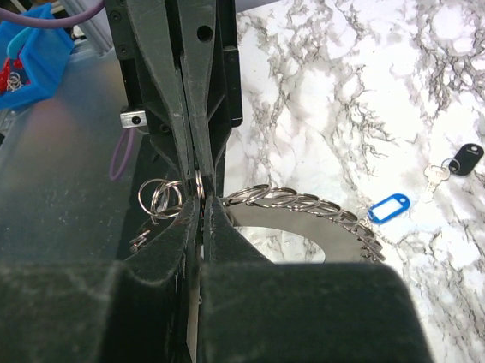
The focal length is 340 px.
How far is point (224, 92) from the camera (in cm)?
19.9
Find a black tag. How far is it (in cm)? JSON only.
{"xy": [471, 152], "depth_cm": 37.9}
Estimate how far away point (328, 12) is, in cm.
61.4
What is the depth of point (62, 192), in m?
0.591
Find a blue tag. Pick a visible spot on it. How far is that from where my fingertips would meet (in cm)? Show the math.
Where the fingertips would meet: pixel (204, 203), depth ≈ 14.9 cm
Blue tag: pixel (392, 206), depth ≈ 37.9 cm
Forward = object depth − fingertip depth = 37.9 − 14.9 = 23.0 cm
Right of the fingertips ≈ 20.3 cm
Down from the fingertips ≈ 3.4 cm
Total distance = √(forward² + right² + down²) = √(23.0² + 20.3² + 3.4²) = 30.9 cm
